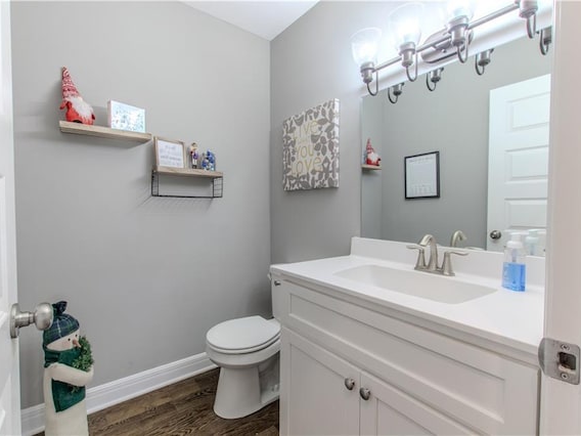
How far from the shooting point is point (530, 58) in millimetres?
1029

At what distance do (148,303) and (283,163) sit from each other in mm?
1312

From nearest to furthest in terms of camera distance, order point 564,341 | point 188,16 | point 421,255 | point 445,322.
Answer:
point 564,341 < point 445,322 < point 421,255 < point 188,16

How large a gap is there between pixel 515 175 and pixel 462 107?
1.18 feet

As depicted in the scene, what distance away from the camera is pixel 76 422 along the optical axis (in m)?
1.27

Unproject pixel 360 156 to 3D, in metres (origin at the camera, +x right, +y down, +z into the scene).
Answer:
(0.39, -0.35, 1.62)

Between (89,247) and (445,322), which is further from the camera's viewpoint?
(89,247)

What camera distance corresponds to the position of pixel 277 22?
6.69ft

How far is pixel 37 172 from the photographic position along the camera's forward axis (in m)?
1.41

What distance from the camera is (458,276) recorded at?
1.16 meters

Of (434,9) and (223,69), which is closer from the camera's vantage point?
(434,9)

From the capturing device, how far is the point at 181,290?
1883 millimetres

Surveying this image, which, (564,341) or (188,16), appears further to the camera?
(188,16)

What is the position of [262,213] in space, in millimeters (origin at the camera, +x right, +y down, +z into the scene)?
(-231, -37, 2282)

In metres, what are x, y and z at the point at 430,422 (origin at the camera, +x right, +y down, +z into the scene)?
(0.37, 0.55, 0.77)

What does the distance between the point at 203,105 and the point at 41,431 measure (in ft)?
6.76

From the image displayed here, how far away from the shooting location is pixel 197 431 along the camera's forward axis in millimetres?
1454

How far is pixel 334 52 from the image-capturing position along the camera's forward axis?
1733mm

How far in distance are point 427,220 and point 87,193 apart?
1786mm

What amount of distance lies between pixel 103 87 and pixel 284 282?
1489mm

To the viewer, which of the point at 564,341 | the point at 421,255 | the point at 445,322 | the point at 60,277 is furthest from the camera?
the point at 60,277

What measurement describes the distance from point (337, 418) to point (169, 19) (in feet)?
7.67

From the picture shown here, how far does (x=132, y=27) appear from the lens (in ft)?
5.46
